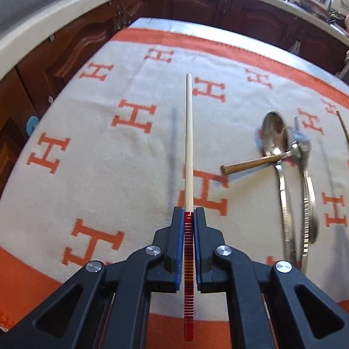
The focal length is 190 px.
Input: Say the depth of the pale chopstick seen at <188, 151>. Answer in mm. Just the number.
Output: 151
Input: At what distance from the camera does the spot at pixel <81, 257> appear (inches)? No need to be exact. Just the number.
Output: 6
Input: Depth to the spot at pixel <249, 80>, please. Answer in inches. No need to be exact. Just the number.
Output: 11
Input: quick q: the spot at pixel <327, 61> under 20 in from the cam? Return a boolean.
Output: false
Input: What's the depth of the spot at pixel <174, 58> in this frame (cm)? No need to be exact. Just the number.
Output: 28
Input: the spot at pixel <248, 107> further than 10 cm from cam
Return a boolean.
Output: true
